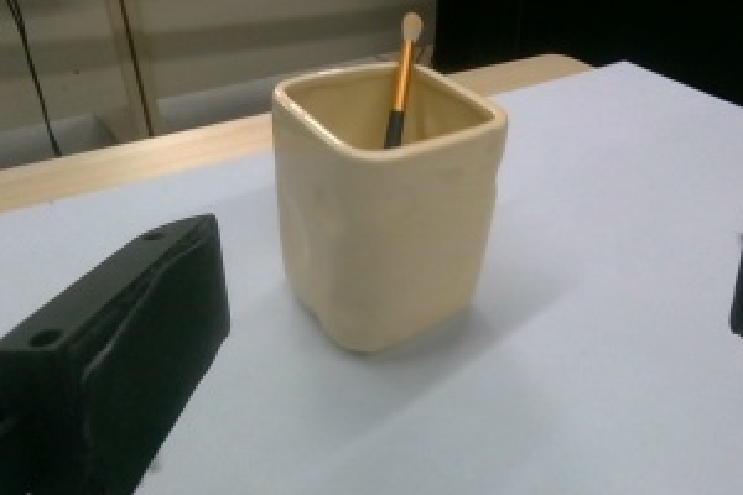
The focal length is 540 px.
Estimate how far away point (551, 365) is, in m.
0.254
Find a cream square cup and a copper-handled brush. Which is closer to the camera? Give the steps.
Cream square cup: pixel (387, 209), depth ≈ 19.9 cm
Copper-handled brush: pixel (412, 23), depth ≈ 26.1 cm
Depths: 19.9 < 26.1
Closer: cream square cup
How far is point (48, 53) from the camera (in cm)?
117.4
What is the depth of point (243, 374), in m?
0.235
